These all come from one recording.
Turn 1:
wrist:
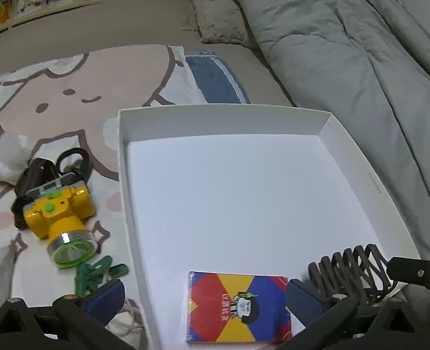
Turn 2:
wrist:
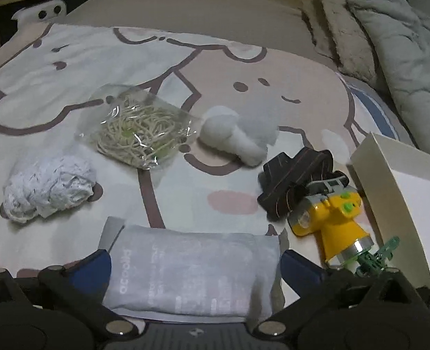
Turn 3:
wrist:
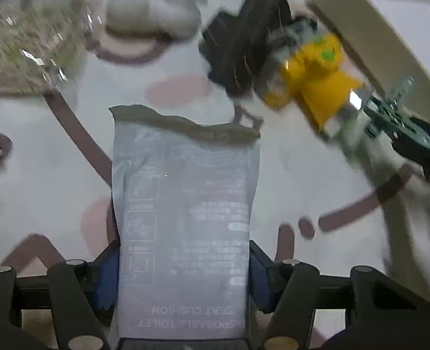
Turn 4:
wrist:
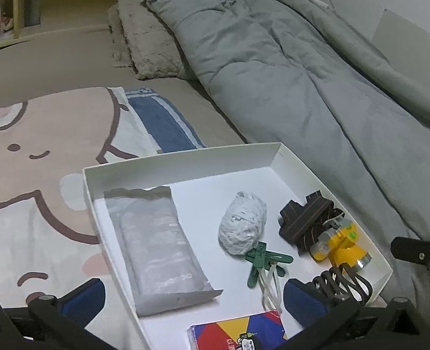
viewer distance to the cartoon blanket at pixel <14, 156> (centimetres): 32.7
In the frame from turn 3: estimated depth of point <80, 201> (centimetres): 17.5
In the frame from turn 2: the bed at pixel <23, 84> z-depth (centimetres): 27.7
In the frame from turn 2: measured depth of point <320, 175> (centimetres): 24.0
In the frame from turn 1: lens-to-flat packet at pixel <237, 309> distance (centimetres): 19.1
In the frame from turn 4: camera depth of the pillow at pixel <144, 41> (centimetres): 64.2
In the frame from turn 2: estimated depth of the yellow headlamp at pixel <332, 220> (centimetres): 21.7
